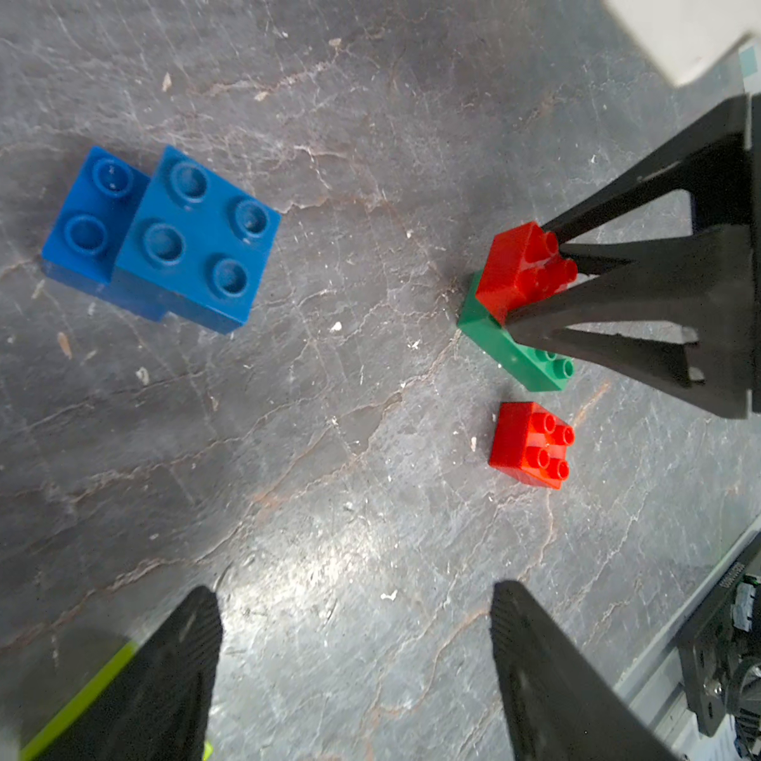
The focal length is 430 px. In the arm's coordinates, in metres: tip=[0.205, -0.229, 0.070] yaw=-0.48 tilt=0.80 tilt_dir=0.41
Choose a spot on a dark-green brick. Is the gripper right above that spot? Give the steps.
Dark-green brick: at (529, 373)
Spot straight below the gripper: (255, 550)
Offset right in the picture ~ 0.134 m
Offset up in the picture ~ 0.064 m
Picture right, in the arm's axes = (cos(yaw), sin(yaw)) = (cos(-0.48), sin(-0.48)) = (0.887, -0.462)
Picture up, in the arm's axes = (-sin(yaw), cos(yaw)) = (0.462, 0.887)
Move = offset right * picture right + offset up * picture up = 0.134 * (0.887, -0.462) + 0.064 * (0.462, 0.887) = (0.148, -0.005) m
Target = tip + move = (0.205, -0.229) + (0.148, -0.005) = (0.353, -0.234) m
Length of the move = sqrt(0.148**2 + (-0.005)**2) = 0.148 m
Lined up (within 0.02 m)? 0.148 >= 0.02, so no
